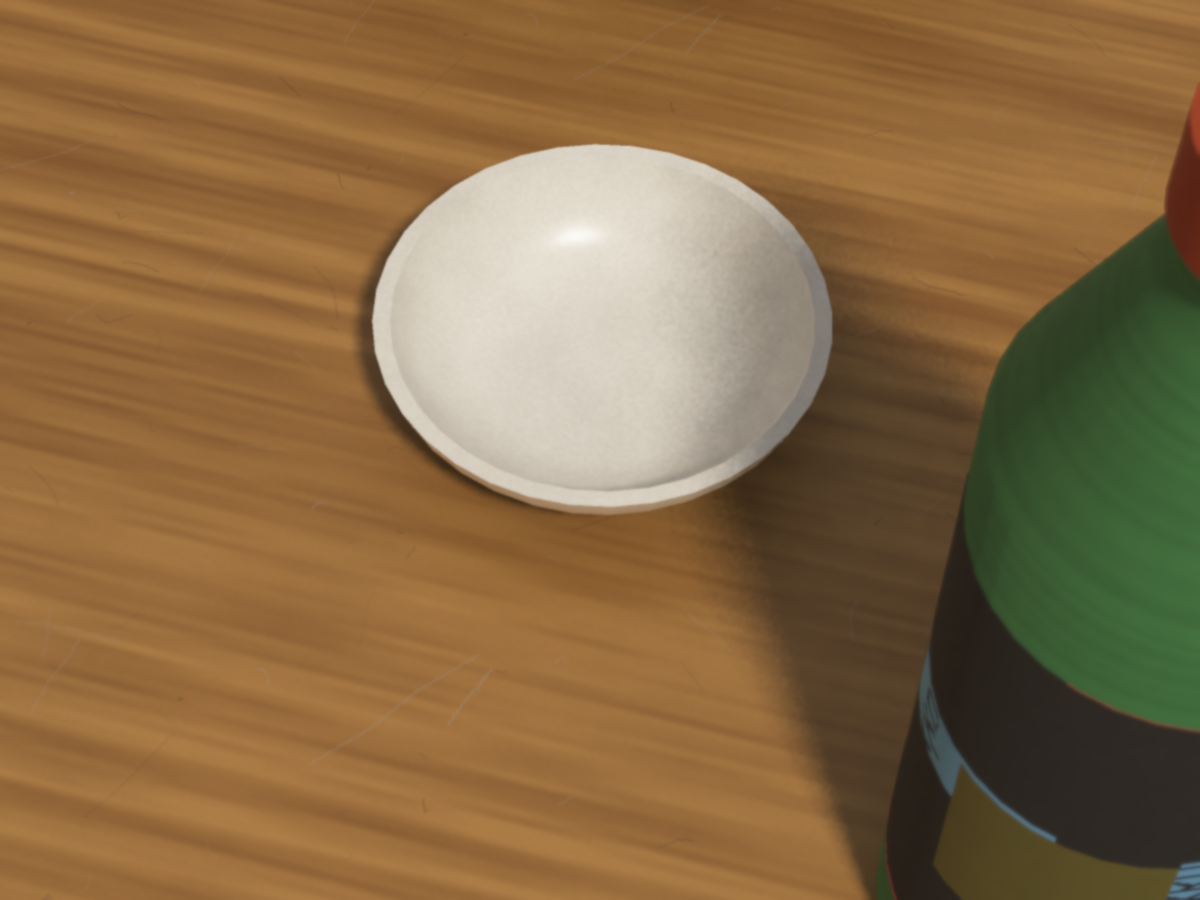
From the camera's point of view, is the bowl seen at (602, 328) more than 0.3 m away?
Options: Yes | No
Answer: Yes
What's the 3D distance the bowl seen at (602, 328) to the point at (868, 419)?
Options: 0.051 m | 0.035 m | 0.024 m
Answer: 0.051 m
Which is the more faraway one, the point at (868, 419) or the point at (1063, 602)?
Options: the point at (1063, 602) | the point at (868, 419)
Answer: the point at (868, 419)
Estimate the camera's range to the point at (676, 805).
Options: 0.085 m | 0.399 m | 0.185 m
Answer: 0.399 m
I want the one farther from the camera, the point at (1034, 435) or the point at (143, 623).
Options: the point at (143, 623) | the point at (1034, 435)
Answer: the point at (143, 623)
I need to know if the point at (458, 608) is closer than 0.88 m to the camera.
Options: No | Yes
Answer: Yes
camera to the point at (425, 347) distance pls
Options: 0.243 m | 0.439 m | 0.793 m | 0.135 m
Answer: 0.439 m
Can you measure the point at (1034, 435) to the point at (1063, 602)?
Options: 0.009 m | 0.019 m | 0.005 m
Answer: 0.019 m
